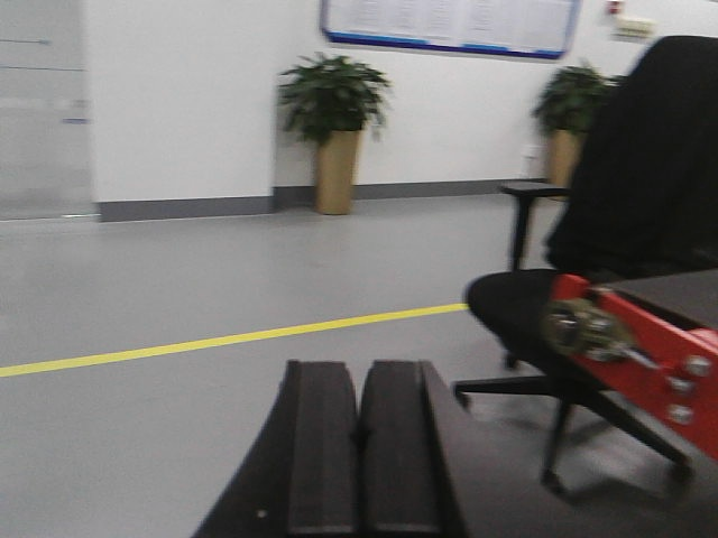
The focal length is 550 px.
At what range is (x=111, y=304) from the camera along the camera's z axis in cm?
215.1

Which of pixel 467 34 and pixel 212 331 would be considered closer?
pixel 212 331

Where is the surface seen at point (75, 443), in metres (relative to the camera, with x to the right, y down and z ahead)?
(-0.739, 0.496, 1.447)

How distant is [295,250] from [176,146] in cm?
91.9

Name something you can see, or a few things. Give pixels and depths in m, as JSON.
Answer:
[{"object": "red clamp", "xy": [635, 348], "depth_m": 0.632}]

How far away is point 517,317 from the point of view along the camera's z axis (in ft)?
4.676

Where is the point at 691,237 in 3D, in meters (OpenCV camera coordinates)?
(0.863, -0.041, 1.459)

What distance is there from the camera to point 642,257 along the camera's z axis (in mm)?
1541

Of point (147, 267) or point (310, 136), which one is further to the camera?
point (310, 136)

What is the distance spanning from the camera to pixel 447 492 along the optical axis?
0.080 m

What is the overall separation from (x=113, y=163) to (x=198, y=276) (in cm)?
98.1

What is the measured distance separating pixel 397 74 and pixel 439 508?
376.5 centimetres

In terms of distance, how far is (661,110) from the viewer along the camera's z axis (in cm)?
148.9

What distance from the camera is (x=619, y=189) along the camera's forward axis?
155.1 cm

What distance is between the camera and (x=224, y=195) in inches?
127.97

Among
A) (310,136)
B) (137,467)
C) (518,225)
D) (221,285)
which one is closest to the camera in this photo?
(137,467)

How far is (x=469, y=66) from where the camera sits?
3812mm

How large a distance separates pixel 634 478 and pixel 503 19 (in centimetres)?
316.3
